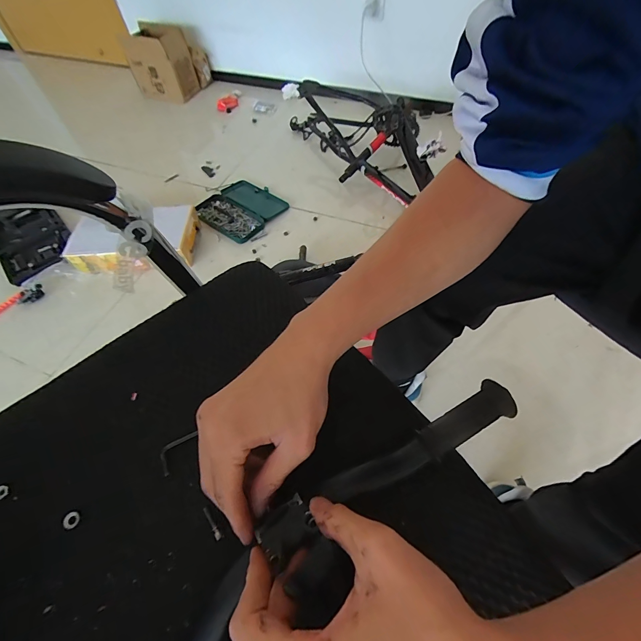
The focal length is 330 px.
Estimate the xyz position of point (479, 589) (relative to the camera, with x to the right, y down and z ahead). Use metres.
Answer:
(0.108, 0.183, 0.227)

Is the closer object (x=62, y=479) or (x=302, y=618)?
(x=302, y=618)

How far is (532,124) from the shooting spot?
22.5 cm

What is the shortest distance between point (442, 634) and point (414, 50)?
179.6 centimetres

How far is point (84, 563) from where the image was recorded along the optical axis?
0.833 feet

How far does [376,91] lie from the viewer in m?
1.416

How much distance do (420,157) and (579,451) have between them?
0.937 meters

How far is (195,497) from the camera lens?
270mm

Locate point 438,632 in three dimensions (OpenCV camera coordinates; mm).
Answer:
(51, 134, 143)

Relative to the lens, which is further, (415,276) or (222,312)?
(222,312)

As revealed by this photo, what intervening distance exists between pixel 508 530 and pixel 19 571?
370 millimetres

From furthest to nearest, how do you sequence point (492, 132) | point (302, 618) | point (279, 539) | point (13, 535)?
1. point (13, 535)
2. point (492, 132)
3. point (279, 539)
4. point (302, 618)

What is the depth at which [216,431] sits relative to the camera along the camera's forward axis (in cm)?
20.0

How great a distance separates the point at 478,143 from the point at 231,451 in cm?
27.2

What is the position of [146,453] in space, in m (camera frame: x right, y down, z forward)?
(-0.152, 0.116, 0.291)

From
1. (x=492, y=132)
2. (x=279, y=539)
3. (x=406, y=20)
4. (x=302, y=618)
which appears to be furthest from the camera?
(x=406, y=20)

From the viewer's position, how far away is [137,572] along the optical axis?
24.9cm

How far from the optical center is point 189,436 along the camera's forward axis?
29.4cm

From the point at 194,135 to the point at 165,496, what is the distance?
1.561m

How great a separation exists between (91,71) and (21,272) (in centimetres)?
146.0

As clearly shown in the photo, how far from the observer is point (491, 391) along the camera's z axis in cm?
28.7

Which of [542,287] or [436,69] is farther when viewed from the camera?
[436,69]

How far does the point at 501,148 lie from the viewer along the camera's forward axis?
241mm
